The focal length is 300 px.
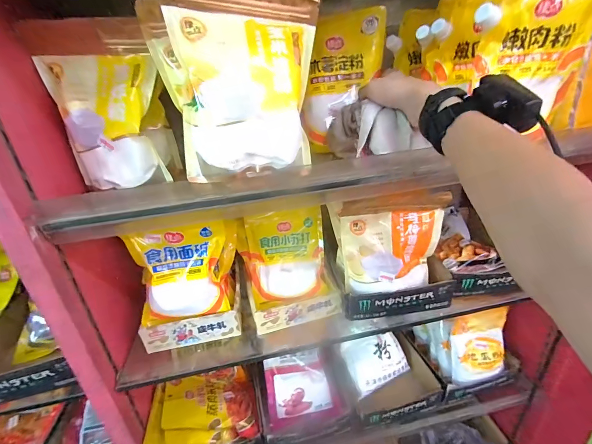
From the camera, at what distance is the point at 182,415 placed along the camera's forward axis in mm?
526

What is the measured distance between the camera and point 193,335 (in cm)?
46.6

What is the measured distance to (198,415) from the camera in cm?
53.5

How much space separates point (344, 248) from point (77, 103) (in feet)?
1.315

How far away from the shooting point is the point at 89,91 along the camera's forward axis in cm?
35.4

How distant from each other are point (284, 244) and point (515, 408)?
0.706 meters

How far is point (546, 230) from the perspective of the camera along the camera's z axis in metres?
0.205

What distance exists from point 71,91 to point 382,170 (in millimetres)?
395

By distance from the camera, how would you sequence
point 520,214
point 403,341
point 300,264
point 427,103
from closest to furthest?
point 520,214, point 427,103, point 300,264, point 403,341

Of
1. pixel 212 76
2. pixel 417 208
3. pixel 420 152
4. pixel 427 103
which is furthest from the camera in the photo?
pixel 417 208

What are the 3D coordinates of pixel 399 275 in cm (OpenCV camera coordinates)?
(15.9, 8.3, 46.2)

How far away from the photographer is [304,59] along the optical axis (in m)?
0.326

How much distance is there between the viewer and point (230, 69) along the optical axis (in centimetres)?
29.4

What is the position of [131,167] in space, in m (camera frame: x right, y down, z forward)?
(-0.203, -0.068, 0.370)

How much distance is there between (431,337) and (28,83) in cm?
82.1

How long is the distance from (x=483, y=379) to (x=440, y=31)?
62.6 cm

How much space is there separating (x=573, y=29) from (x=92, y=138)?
0.573 meters

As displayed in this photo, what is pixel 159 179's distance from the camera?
39.1 cm

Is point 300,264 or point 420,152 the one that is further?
point 300,264

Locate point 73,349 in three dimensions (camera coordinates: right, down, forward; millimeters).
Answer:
(-269, 154, 361)

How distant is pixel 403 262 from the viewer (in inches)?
18.05

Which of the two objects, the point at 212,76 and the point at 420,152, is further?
the point at 420,152

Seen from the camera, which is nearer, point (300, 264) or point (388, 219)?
point (388, 219)
